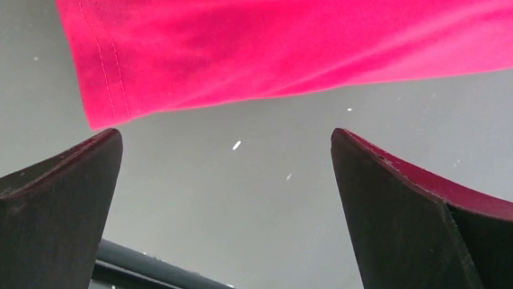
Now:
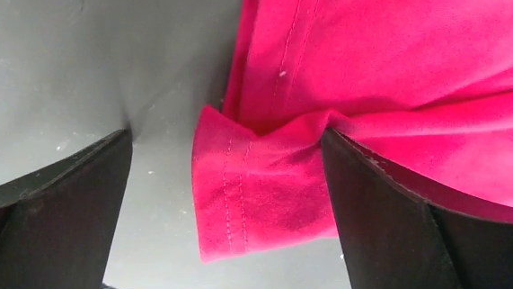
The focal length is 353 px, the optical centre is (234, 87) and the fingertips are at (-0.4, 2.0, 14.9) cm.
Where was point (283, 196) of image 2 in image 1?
[157, 63]
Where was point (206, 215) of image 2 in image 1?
[87, 82]
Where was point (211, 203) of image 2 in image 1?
[88, 68]
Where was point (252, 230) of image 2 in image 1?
[130, 92]
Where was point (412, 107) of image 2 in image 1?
out of view
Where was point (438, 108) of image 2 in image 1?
out of view
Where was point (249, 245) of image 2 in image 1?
[130, 108]
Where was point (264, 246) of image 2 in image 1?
[143, 107]
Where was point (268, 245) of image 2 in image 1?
[148, 107]
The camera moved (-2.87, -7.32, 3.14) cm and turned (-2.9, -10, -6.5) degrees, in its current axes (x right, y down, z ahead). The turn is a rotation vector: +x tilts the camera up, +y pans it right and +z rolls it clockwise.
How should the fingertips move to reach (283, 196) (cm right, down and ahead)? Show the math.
Match in image 1: (157, 63)
Lens distortion: small
With the camera's turn undone = (157, 63) rotated by (2.9, 10, 6.5) degrees = (224, 41)
Shift in y = 41 − 196 = -155 px
Pixels from centre = 41 − 87 = -46 px
Depth = (focal length × move down − pixels from centre × move ahead) ÷ shift = (353 × (-7.32) − (-46) × 3.14) ÷ (-155) = (-2583.96 − (-144.44)) ÷ (-155) = -2439.52 ÷ (-155) = 15.7 cm
Right of the camera = (x − centre x) × depth ÷ focal length = (283 − 234) × 15.7 ÷ 353 = 2.2 cm
Down from the camera = (y − centre y) × depth ÷ focal length = (196 − 87) × 15.7 ÷ 353 = 4.8 cm
From the fingertips = (right, down, depth) − fingertips = (2.2, 4.8, 15.7) − (-0.4, 2.0, 14.9) = (2.6, 2.8, 0.8) cm
Between the fingers? no
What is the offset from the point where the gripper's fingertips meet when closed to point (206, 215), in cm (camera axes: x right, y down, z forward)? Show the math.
Match in image 1: (87, 82)
Lens distortion: small
With the camera's turn undone = (87, 82) rotated by (2.9, 10, 6.5) degrees = (157, 52)
Shift in y = 52 − 215 = -163 px
Pixels from centre = 52 − 87 = -35 px
Depth = (focal length × move down − pixels from centre × move ahead) ÷ shift = (353 × (-7.32) − (-35) × 3.14) ÷ (-163) = (-2583.96 − (-109.9)) ÷ (-163) = -2474.06 ÷ (-163) = 15.2 cm
Right of the camera = (x − centre x) × depth ÷ focal length = (206 − 234) × 15.2 ÷ 353 = -1.2 cm
Down from the camera = (y − centre y) × depth ÷ focal length = (215 − 87) × 15.2 ÷ 353 = 5.5 cm
From the fingertips = (right, down, depth) − fingertips = (-1.2, 5.5, 15.2) − (-0.4, 2.0, 14.9) = (-0.8, 3.5, 0.3) cm
Between the fingers? no
